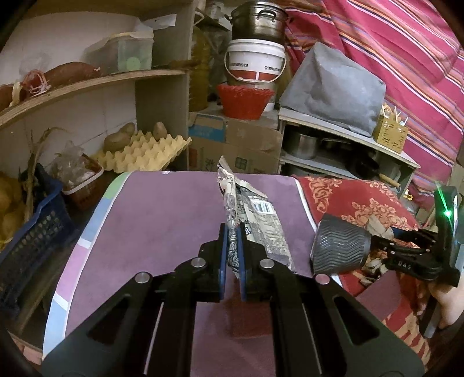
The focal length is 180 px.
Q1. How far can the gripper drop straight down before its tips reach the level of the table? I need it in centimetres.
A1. To bring its tips level with the table, the hand must descend 9.3 cm.

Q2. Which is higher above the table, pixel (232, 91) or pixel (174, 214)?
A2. Of pixel (232, 91) and pixel (174, 214), pixel (232, 91) is higher.

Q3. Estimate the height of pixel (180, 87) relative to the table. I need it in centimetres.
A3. Pixel (180, 87) is 13.3 cm above the table.

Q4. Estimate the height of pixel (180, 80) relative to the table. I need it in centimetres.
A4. Relative to the table, the height of pixel (180, 80) is 16.1 cm.

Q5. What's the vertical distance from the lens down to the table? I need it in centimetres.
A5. The camera is 19.8 cm above the table.

